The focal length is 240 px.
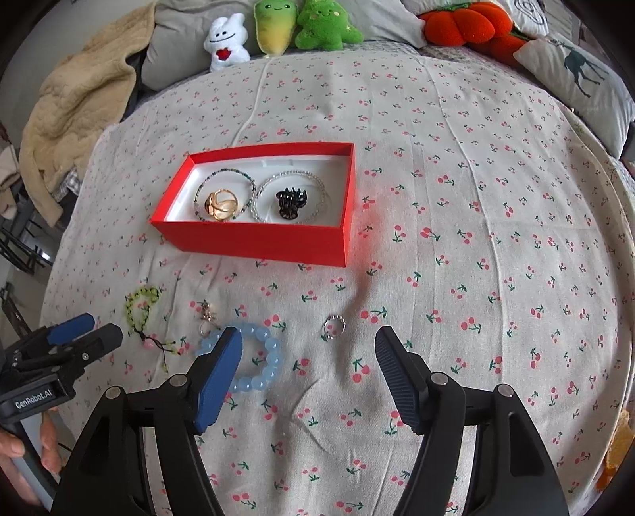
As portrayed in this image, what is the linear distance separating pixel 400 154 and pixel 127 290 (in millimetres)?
349

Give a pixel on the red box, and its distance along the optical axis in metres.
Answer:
(254,237), 0.184 metres

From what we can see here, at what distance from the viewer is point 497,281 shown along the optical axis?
0.533ft

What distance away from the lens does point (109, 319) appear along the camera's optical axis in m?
0.216

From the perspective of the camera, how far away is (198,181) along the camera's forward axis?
0.754 ft

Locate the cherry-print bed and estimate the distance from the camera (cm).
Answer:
(476, 237), 18.3 cm

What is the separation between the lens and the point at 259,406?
15.9 cm

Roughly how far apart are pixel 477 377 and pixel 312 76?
45.6 centimetres

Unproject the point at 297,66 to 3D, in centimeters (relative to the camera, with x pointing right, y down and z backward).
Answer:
(-2.3, -36.2, -32.7)

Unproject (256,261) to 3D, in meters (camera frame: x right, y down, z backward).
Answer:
(-0.049, -0.007, -0.219)

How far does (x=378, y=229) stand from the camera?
0.206 meters

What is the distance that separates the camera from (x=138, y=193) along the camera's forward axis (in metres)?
0.308

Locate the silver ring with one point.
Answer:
(333, 326)

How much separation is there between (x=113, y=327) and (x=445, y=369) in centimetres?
24.8

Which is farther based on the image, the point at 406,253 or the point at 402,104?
the point at 402,104

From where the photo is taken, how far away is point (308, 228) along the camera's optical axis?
6.27 inches

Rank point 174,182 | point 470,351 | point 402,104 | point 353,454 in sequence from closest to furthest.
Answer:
point 353,454, point 470,351, point 174,182, point 402,104

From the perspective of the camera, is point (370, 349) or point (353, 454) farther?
point (370, 349)

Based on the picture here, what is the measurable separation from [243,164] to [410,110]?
254mm

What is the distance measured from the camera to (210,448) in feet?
0.461
